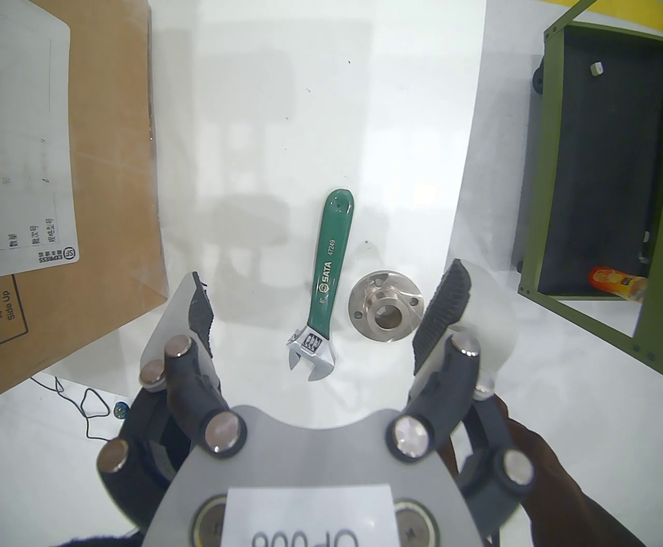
- Which one is deeper in the image, the round metal flange seen at x=385, y=313 or the spot at x=531, y=88?
- The spot at x=531, y=88
- So how far away from us is the green-handled adjustable wrench seen at x=332, y=250 in this picture?
- 18.0 centimeters
- What depth does the camera see the spot at x=115, y=234 at?
- 16.2 centimeters
- Tell me how far it is between the green-handled adjustable wrench seen at x=332, y=250 and the round metal flange seen at x=385, y=313.
- 5.8 centimeters
- Is the spot at x=363, y=298 or is the spot at x=511, y=150 the farther one from the camera?
- The spot at x=511, y=150
- how far the spot at x=348, y=78 from the spot at x=363, y=298
- 15.2 centimeters
